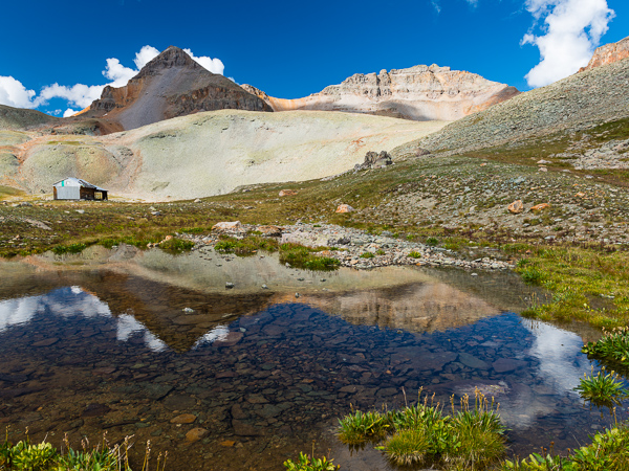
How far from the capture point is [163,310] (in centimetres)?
1157

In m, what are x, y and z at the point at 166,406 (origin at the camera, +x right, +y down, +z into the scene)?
(-2.74, 3.17, 6.03)

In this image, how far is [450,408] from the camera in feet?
19.6

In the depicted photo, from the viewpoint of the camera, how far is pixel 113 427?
5.42 metres

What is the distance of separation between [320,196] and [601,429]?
56933 millimetres

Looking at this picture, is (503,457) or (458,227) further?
(458,227)

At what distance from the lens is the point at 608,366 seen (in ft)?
24.8

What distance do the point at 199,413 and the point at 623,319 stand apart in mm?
12212

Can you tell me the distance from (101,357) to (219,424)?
13.9ft

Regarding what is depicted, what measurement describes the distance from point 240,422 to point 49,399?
3695mm

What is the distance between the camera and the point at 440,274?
17308 mm

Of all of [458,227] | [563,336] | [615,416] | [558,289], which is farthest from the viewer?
[458,227]

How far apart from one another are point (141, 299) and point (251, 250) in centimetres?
1279

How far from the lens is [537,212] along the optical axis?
31292 millimetres

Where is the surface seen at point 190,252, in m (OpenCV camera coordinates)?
(-9.36, 1.30, 24.57)

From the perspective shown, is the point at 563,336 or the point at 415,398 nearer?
the point at 415,398

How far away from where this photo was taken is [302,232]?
32628 millimetres

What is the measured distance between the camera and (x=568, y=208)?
30.4 metres

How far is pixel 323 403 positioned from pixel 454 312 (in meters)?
7.11

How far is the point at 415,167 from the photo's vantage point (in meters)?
62.2

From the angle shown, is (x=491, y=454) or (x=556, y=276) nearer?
(x=491, y=454)

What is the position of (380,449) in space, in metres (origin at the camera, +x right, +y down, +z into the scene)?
(1.01, 3.29, 4.94)

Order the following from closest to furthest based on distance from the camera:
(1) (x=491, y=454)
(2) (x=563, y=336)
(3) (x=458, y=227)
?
(1) (x=491, y=454), (2) (x=563, y=336), (3) (x=458, y=227)
